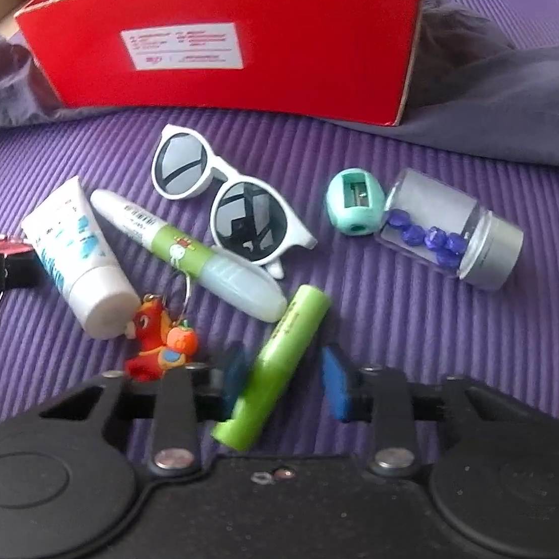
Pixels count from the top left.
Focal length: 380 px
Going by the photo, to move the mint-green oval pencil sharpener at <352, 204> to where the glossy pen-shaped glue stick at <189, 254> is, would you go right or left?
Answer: left
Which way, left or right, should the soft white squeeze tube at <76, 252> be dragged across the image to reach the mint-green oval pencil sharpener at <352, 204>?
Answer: right
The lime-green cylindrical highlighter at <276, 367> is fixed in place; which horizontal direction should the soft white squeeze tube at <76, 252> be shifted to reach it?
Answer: right
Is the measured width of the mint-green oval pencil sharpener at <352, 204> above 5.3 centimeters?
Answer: no
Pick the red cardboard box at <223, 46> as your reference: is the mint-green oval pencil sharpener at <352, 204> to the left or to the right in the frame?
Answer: right
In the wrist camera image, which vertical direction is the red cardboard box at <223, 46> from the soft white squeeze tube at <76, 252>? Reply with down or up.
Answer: up
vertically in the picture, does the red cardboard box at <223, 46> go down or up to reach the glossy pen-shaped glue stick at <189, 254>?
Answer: down
